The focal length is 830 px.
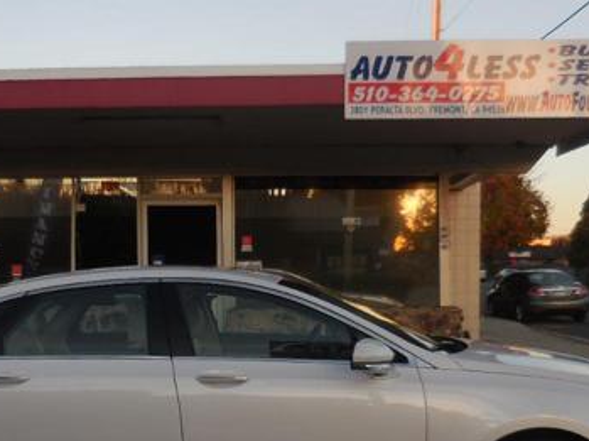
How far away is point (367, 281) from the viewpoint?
10739 mm

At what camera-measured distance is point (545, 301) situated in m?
22.0

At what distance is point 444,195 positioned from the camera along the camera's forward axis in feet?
35.6

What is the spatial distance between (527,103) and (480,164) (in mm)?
2893

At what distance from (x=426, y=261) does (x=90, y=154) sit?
4.53m

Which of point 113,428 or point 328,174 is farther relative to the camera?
point 328,174

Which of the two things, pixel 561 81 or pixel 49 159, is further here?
pixel 49 159

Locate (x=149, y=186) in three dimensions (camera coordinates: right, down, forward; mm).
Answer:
(-1877, -435, 10637)

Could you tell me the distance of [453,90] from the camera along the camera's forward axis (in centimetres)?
756

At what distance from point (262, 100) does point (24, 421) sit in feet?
13.9

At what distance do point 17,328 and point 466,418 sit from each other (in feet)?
7.57

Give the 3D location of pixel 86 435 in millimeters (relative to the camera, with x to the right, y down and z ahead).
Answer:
(-1014, 1046, 3922)

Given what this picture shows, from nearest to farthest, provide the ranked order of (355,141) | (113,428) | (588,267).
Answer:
(113,428) < (355,141) < (588,267)

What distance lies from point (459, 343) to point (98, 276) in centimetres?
209

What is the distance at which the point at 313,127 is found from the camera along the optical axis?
8.82 meters

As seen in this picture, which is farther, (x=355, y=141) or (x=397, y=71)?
(x=355, y=141)

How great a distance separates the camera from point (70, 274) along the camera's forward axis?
175 inches

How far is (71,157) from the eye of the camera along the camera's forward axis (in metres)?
10.3

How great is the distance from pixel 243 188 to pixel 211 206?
489 millimetres

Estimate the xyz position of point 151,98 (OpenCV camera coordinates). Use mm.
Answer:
(-1292, -1088, 7457)

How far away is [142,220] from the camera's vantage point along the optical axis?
10.6 metres

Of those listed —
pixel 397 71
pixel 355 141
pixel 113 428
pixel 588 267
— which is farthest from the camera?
pixel 588 267

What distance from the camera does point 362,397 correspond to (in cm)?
396
